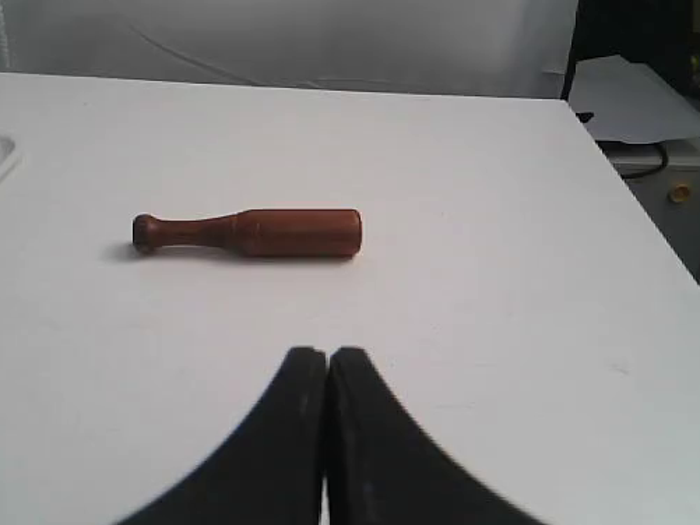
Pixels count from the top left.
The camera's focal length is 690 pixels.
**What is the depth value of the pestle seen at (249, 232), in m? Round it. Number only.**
0.44

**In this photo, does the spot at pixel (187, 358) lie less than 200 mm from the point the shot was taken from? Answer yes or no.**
No

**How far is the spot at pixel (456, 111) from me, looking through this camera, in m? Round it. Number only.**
0.68

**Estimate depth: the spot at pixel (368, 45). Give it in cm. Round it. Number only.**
77

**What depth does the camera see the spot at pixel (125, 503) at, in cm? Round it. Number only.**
30

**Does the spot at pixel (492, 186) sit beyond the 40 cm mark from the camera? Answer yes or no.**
Yes

